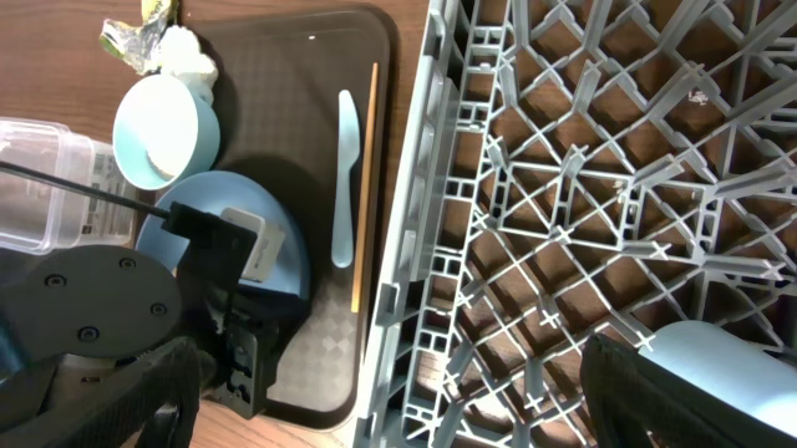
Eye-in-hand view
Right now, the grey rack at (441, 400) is 28.0 cm from the gripper tips.
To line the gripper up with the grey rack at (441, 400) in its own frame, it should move 3.9 cm right and 21.1 cm down.
